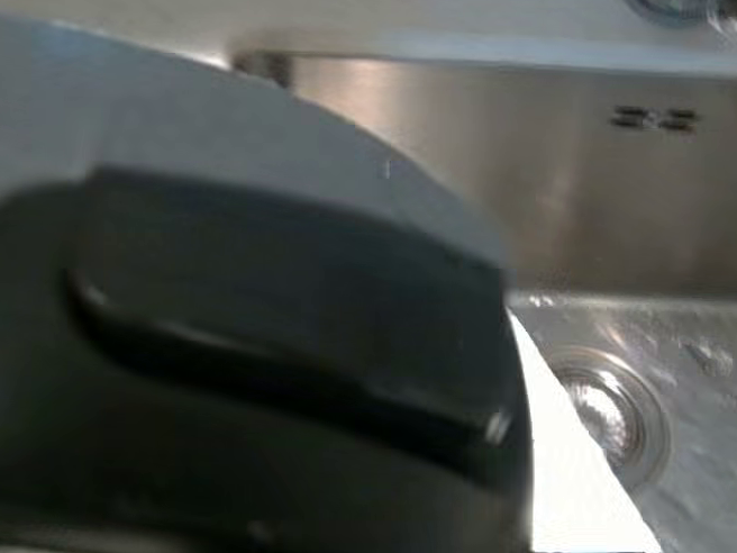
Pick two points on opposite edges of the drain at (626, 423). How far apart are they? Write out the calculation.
Actual size: about 10.4 cm
Edge pixels: (579, 348), (657, 472)
Size in the image = sqrt((657 - 579)^2 + (472 - 348)^2) = 146 px
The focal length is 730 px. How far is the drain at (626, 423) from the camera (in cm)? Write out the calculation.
Depth = focal length * actual size / size in the image = 730 * 10.4 / 146 = 52.0 cm
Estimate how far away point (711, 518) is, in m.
0.495
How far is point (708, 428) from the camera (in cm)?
52.7
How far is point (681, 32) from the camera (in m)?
0.406
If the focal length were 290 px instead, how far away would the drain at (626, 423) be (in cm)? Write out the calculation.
Depth = focal length * actual size / size in the image = 290 * 10.4 / 146 = 20.7 cm
